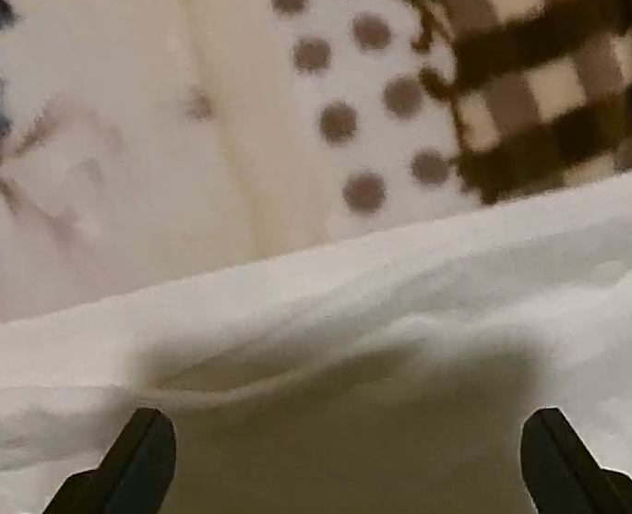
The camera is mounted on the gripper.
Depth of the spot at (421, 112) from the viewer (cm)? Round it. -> Roughly 15cm.
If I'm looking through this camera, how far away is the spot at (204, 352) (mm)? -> Estimated at 157mm.
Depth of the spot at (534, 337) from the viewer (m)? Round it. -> Roughly 0.15m.
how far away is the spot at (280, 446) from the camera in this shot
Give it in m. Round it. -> About 0.15m from the camera.
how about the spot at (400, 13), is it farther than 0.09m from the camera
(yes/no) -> yes
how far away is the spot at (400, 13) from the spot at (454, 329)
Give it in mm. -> About 94mm apart.
